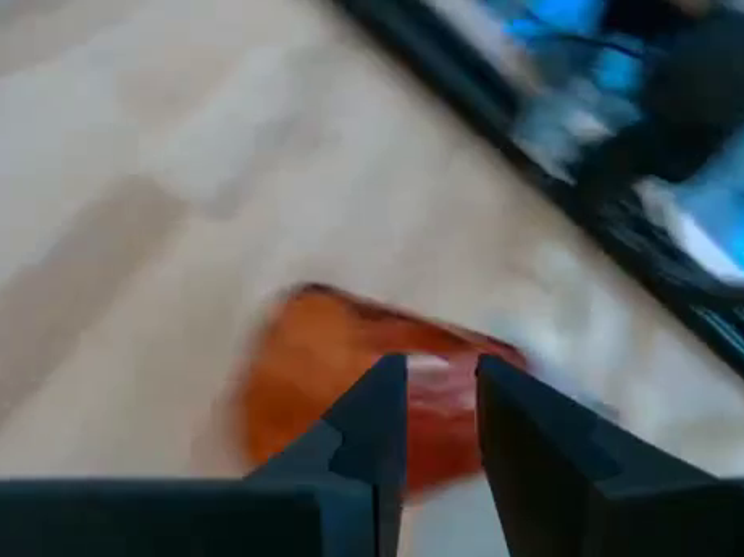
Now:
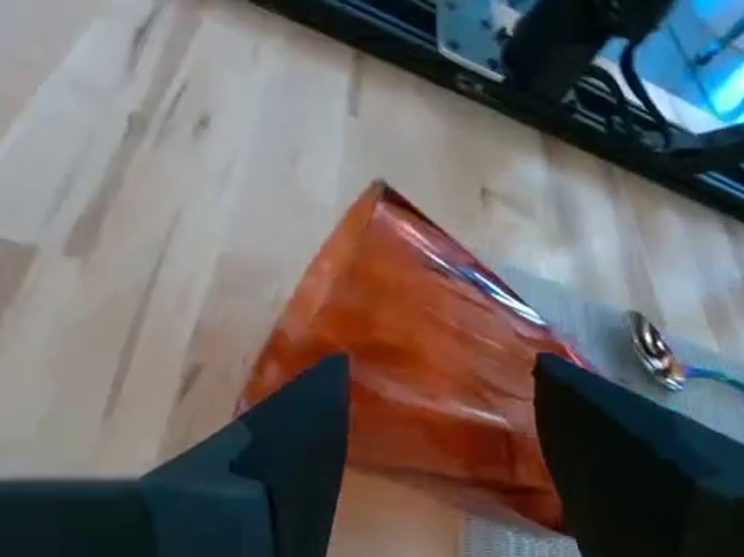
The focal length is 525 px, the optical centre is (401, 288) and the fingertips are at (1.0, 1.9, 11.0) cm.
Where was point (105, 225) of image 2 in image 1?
[239, 203]
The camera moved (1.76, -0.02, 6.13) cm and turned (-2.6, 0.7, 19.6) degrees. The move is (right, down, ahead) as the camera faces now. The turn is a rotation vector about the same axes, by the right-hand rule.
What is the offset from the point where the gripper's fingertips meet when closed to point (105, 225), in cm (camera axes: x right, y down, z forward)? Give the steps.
Match in image 1: (239, 203)
Lens distortion: small
Without the rotation = (239, 203) rotated by (2.6, -0.7, -19.6) degrees = (208, 240)
Disparity in x = 208 - 105 = 103 px
Pixels from centre = 208 - 401 = -193 px
Depth = (focal length · move right - pixels from centre · move ahead) / disparity = (525 · 1.76 - (-193) · 6.13) / 103 = (924 - (-1183.09)) / 103 = 2107.09 / 103 = 20.5 cm
Right of the camera = (x - centre x) · depth / focal length = (105 - 401) · 20.5 / 525 = -11.6 cm
Down from the camera = (y - centre y) · depth / focal length = (225 - 288) · 20.5 / 525 = -2.5 cm
From the fingertips = (right, down, depth) - fingertips = (-11.6, -2.5, 20.5) - (1.0, 1.9, 11.0) = (-12.6, -4.4, 9.5) cm
Would the fingertips close on that exact spot? no
